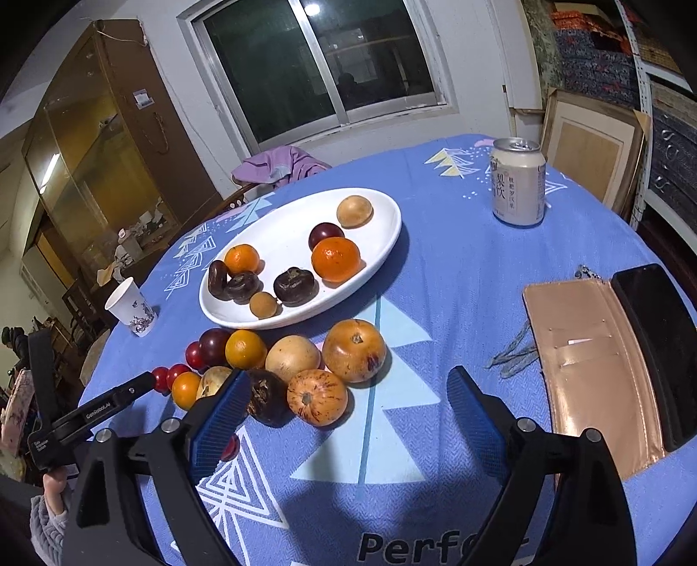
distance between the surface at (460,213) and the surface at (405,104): 48.3 inches
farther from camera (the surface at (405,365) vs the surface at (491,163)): the surface at (491,163)
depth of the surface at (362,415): 6.7 inches
